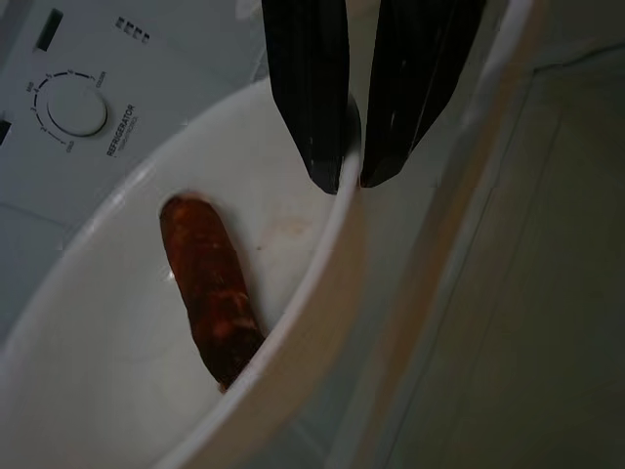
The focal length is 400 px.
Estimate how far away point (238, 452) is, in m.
0.080
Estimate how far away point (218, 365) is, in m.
0.108
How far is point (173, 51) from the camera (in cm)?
31.7
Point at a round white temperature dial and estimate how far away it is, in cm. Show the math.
Pixel: (76, 109)
Endpoints: (67, 133), (86, 87)
Apparent size = sqrt((86 - 67)**2 + (133 - 87)**2) = 50 px
Actual size ~ 3.6 cm
Distance = focal length * actual size / apparent size = 400 * 3.6 / 50 = 28.8 cm
